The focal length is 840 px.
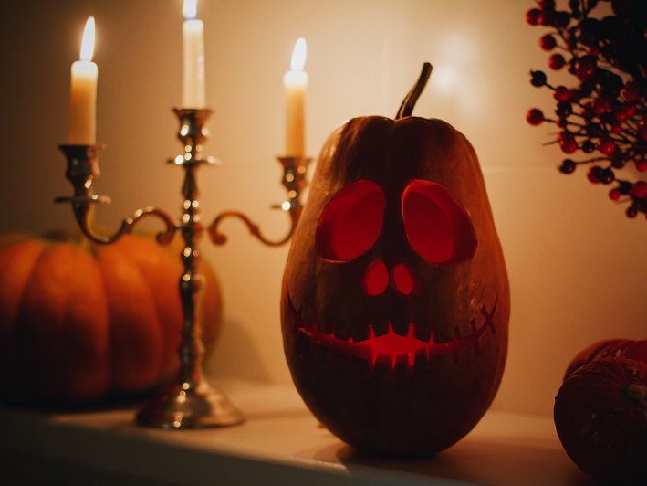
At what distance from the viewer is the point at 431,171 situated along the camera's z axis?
2.50ft

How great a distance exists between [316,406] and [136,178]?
69cm

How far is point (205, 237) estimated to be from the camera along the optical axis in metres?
1.29

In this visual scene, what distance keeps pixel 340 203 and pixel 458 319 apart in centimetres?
16

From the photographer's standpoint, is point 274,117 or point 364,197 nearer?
point 364,197

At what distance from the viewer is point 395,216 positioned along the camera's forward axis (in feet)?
2.45

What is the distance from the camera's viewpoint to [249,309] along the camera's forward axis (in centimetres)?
125

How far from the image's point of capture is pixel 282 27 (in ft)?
3.93

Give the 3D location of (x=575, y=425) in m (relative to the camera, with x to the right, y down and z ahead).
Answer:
(0.21, 0.15, 0.69)

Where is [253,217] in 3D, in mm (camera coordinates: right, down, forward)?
(-104, -37, 1238)

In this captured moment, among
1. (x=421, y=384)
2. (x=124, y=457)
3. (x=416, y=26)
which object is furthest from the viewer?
(x=416, y=26)

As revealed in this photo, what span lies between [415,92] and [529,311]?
334 mm

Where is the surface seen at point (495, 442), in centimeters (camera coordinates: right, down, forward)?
(17, 20, 86)

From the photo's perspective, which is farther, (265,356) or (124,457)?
(265,356)

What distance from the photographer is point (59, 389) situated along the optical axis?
102 cm

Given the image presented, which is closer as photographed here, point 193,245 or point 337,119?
point 193,245

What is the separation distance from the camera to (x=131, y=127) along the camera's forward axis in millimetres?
1353

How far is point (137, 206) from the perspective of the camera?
1.35 metres

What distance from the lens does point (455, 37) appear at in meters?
1.04

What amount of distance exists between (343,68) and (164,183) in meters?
0.36

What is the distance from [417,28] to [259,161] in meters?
0.31

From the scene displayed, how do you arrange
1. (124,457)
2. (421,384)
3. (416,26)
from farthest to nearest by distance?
(416,26), (124,457), (421,384)

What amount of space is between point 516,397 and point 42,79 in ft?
3.26
